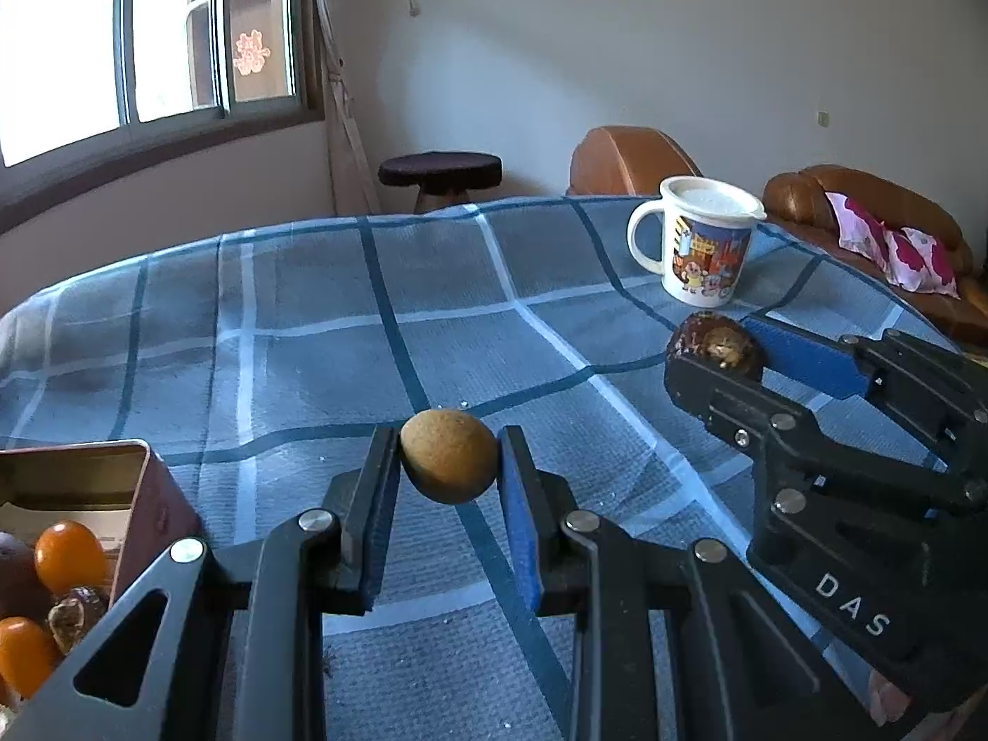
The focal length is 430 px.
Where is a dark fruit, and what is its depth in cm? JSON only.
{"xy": [714, 342], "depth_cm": 12.1}
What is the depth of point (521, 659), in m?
0.117
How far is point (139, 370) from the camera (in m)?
0.261
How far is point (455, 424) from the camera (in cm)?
11.0
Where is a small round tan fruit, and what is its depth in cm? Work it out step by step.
Location: (448, 454)
Edges: (449, 409), (449, 505)
Apparent span = 505 − 409 = 96 px
True span ≈ 2.5 cm
Distance = focal length × true span ÷ apparent span = 430 × 2.5 ÷ 96 = 11.2 cm
